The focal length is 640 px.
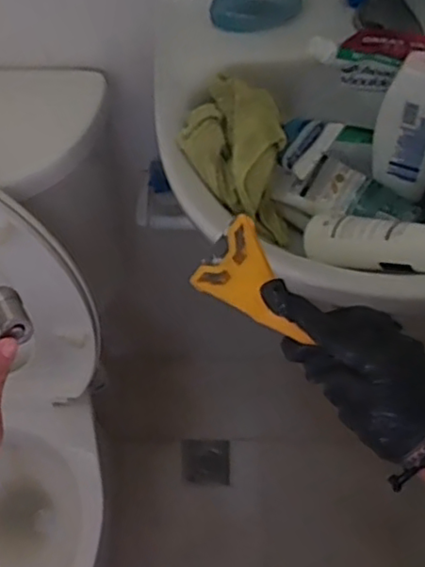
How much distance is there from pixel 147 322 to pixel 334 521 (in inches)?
21.76

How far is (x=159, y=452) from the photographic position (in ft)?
4.411

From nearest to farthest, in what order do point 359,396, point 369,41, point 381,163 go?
point 359,396 → point 369,41 → point 381,163

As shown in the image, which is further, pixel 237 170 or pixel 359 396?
pixel 237 170

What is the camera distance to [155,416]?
1334 mm

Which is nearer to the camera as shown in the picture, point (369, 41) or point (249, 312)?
point (249, 312)

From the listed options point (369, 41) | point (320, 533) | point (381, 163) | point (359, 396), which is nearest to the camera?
point (359, 396)

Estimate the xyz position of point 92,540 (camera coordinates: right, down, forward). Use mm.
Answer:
(-174, 371, 884)

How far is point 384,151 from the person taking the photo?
0.651 m

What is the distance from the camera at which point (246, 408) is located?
129.2 cm

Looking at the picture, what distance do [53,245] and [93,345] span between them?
181 mm

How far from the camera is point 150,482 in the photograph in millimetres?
1354

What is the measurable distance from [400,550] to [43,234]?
0.916 metres

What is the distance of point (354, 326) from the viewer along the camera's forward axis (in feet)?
1.371

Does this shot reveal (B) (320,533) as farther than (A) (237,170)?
Yes

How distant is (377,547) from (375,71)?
0.933 meters

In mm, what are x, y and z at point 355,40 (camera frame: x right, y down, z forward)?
(125, -209, 592)

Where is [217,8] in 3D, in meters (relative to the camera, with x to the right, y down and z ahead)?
(0.005, -0.280, 0.708)

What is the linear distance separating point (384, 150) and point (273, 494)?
855 mm

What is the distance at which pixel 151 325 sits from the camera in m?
1.290

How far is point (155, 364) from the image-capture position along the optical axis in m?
1.311

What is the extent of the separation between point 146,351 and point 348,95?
30.45 inches

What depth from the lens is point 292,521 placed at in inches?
50.13
